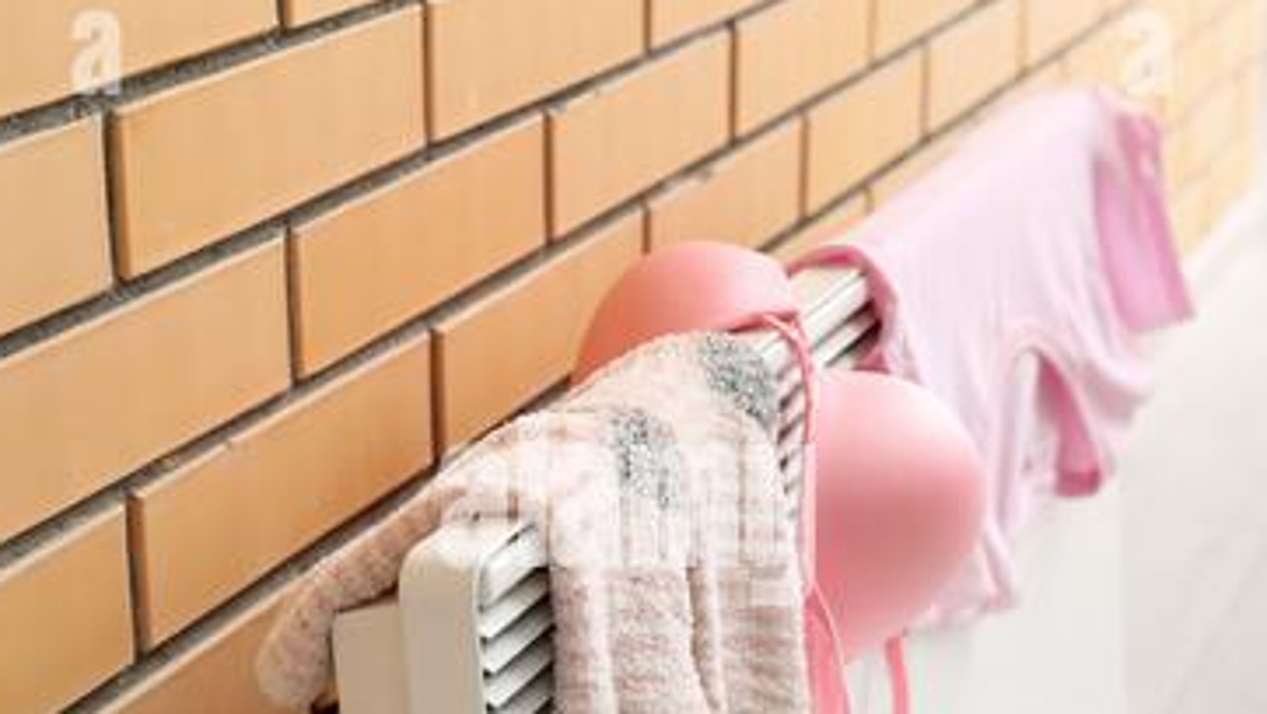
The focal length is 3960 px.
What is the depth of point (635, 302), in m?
2.014
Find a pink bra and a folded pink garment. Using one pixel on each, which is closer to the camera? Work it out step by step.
Pink bra: at (848, 530), depth ≈ 199.5 cm
Folded pink garment: at (1030, 306), depth ≈ 232.2 cm
Depths: 199.5 < 232.2
Closer to the camera: pink bra
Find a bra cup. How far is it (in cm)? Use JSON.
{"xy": [890, 505], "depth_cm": 198.9}
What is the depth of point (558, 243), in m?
2.184
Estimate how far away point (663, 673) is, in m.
1.813
